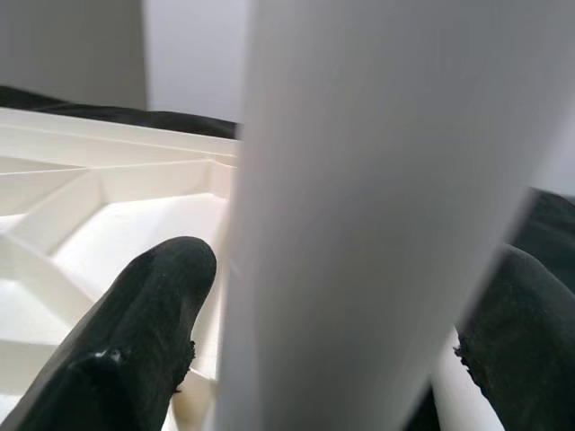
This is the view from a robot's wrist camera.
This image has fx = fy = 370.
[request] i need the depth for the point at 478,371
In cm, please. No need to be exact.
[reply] ~8 centimetres
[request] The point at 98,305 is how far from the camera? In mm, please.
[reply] ~70 millimetres
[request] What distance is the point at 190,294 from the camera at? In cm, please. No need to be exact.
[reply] ~8 centimetres
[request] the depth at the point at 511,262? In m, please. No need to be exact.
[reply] ~0.07 metres
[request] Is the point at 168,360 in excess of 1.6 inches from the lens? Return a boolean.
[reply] true
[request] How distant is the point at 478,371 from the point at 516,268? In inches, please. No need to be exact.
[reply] ~1 inch
